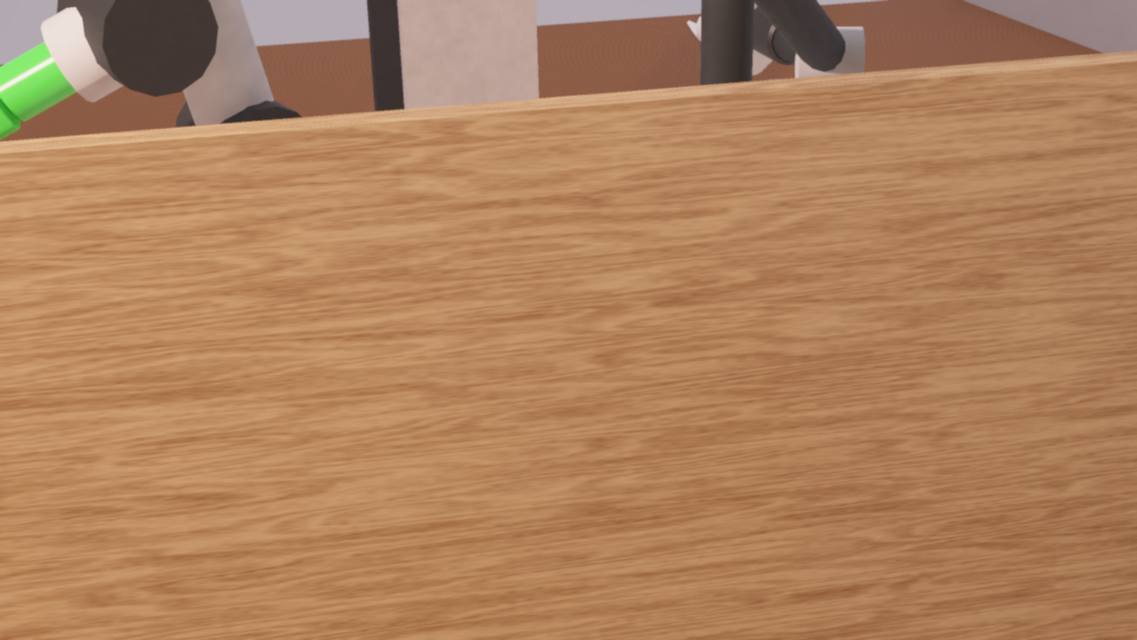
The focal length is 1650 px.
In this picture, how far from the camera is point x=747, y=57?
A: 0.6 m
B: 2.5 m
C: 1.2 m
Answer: C
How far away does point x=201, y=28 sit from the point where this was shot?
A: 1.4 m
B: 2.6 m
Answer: A
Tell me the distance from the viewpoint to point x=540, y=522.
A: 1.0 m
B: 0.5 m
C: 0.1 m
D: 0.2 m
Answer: A
